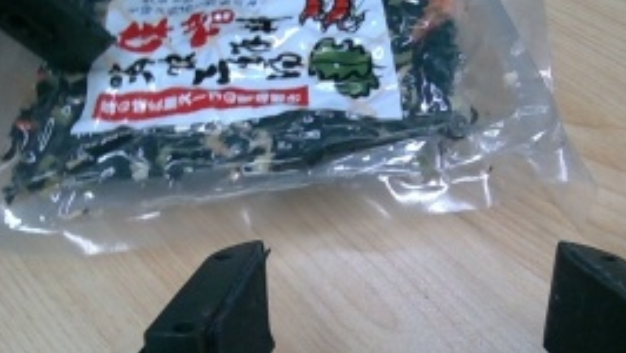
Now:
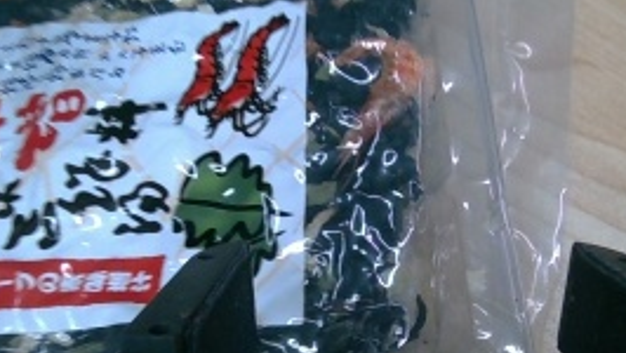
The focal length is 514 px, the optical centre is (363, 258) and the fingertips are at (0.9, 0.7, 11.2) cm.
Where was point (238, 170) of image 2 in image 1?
[347, 46]
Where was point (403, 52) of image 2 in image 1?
out of view
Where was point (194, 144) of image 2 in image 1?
[314, 35]
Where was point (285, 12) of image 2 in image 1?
out of view
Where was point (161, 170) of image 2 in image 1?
[293, 47]
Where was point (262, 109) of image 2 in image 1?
[355, 20]
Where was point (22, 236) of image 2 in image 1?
[204, 78]
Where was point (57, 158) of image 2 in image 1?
[222, 40]
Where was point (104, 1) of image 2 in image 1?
out of view
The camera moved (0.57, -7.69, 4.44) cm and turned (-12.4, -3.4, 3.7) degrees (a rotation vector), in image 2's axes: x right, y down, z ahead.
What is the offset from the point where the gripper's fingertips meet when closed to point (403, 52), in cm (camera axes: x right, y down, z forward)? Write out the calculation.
Same point in image 1: out of view, so can't triangulate
Depth by eye ≈ 13.9 cm
Right of the camera = (x - centre x) * depth / focal length = (403 - 363) * 13.9 / 514 = 1.1 cm
Down from the camera = (y - centre y) * depth / focal length = (52 - 258) * 13.9 / 514 = -5.6 cm
Offset = (right, down, depth) - fingertips = (1.1, -5.6, 13.9) - (0.9, 0.7, 11.2) = (0.2, -6.3, 2.7) cm
Between the fingers? no
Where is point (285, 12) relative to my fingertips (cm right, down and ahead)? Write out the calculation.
Same point in image 1: out of view, so can't triangulate
Depth by eye ≈ 14.7 cm
Right of the camera = (x - centre x) * depth / focal length = (285 - 363) * 14.7 / 514 = -2.2 cm
Down from the camera = (y - centre y) * depth / focal length = (12 - 258) * 14.7 / 514 = -7.0 cm
Offset = (right, down, depth) - fingertips = (-2.2, -7.0, 14.7) - (0.9, 0.7, 11.2) = (-3.1, -7.7, 3.5) cm
Between the fingers? no
